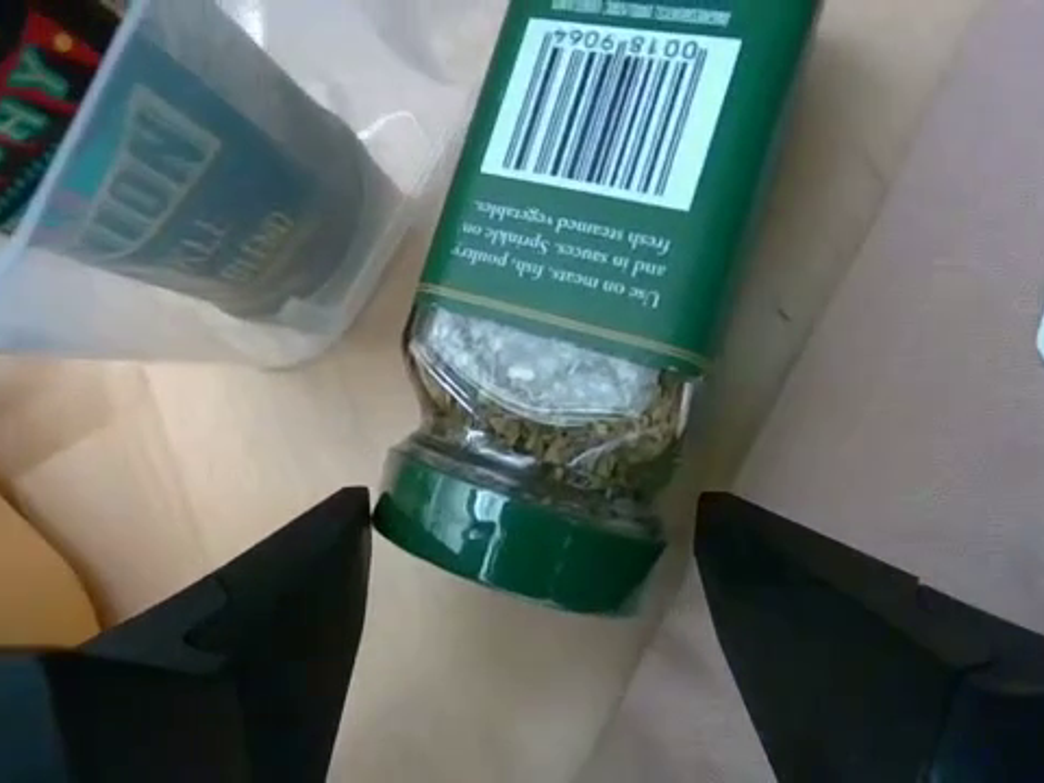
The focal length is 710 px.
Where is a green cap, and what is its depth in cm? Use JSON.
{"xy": [540, 553], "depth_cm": 8.9}
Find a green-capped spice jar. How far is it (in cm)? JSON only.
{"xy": [573, 292], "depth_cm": 8.9}
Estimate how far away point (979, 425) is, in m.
0.10
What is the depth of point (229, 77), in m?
0.10
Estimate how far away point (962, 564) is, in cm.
10.4
